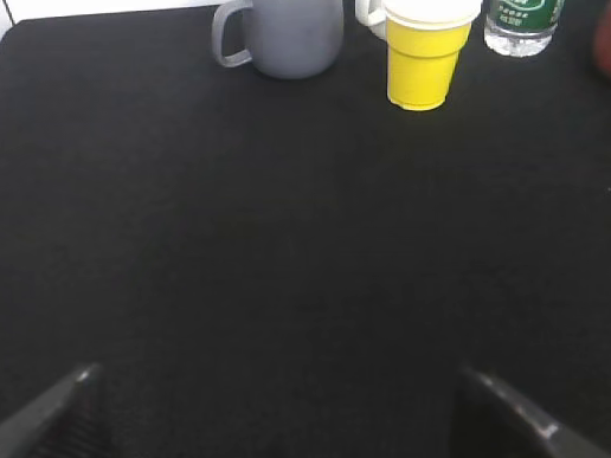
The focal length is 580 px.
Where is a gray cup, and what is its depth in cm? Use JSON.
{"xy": [287, 30], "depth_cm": 45.8}
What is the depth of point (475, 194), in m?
0.397
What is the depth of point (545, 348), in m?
0.314
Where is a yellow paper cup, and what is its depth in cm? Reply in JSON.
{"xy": [428, 49], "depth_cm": 42.4}
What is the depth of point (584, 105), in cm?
45.8
